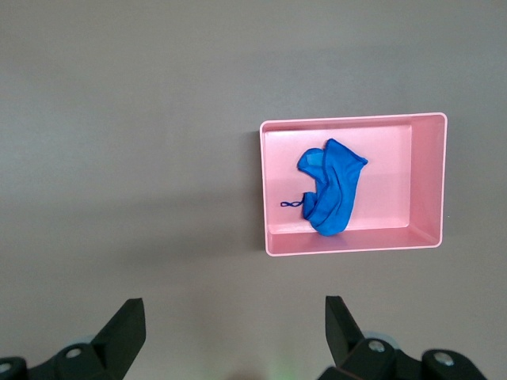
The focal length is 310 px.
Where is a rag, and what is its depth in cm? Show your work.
Position in the image: (332, 186)
Edge pixels: (310, 224), (342, 144)
Apparent size = sqrt((342 - 310)**2 + (224 - 144)**2) = 86 px
Physical size ~ 17.2 cm
Distance from the camera = focal length * physical size / apparent size = 310 * 17.2 / 86 = 62.0 cm
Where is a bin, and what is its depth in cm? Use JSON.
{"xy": [273, 182], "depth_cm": 63.1}
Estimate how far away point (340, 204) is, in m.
0.608
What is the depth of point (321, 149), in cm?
61.8
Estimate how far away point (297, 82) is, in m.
0.599
